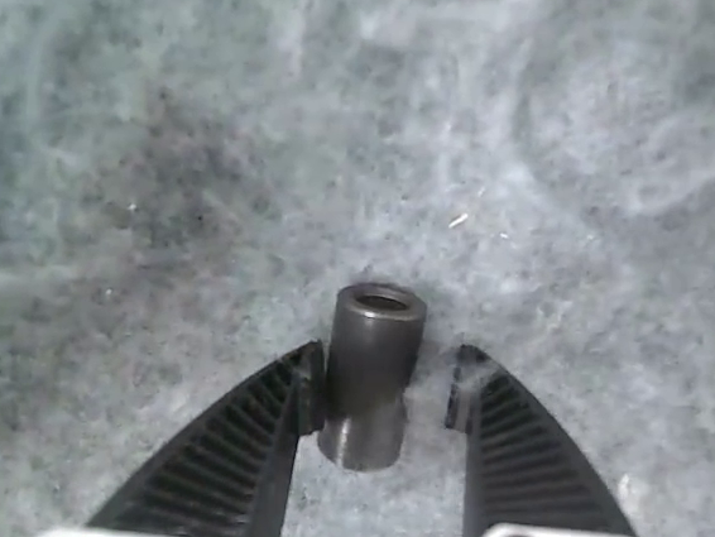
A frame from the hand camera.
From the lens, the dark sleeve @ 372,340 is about 110 mm away.
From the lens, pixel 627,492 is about 131 mm away.
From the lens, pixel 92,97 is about 120 mm away.
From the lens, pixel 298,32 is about 112 mm away.
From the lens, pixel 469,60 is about 113 mm away.
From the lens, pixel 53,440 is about 143 mm away.
